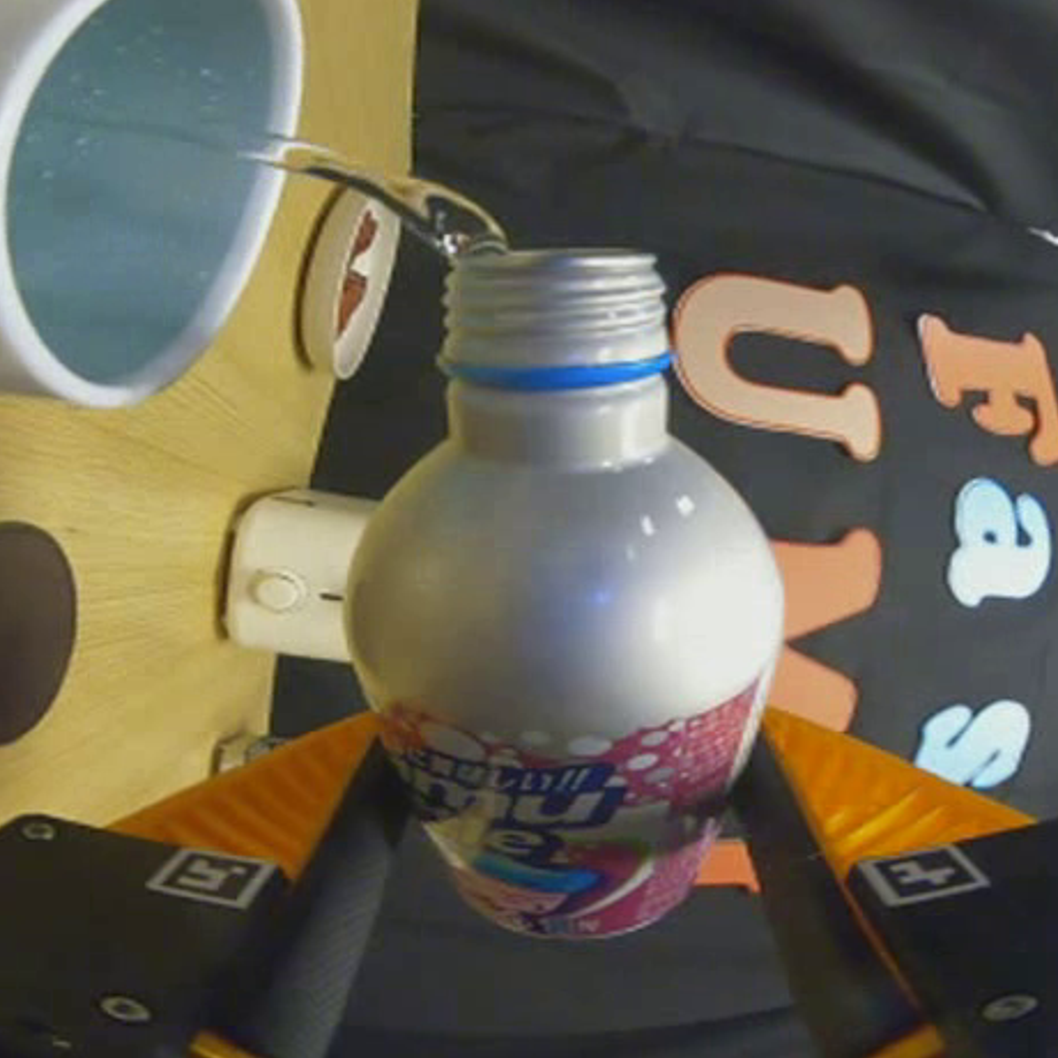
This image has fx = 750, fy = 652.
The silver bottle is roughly 0.06 m across.
